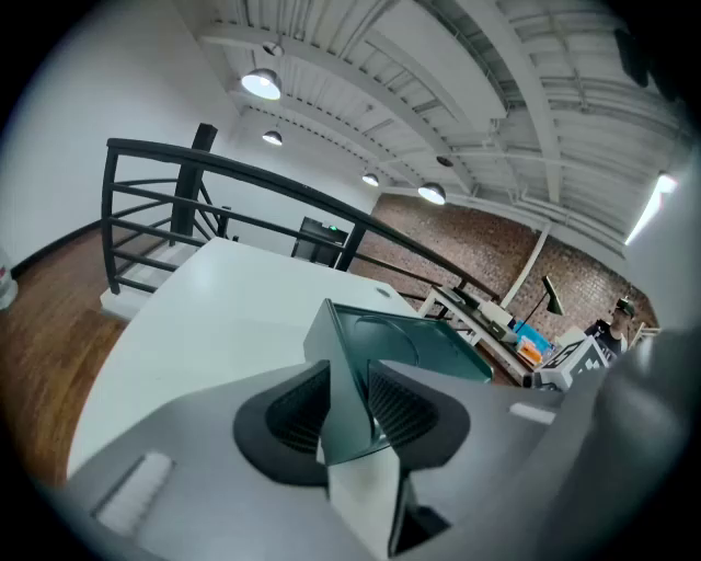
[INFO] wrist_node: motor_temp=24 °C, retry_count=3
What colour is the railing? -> The railing is black.
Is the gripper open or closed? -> Partly open, around the container's edge.
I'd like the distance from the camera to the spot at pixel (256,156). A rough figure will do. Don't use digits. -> Three hundred fifty-three centimetres.
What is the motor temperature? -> The motor temperature is 24 °C.
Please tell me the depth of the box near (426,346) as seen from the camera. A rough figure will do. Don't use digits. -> Twenty centimetres.
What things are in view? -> A white table, a green tray-like container, a railing, hanging lamps, a brick wall and a cluttered desk are in view.
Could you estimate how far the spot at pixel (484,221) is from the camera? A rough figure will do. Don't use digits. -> Two hundred sixty-seven centimetres.
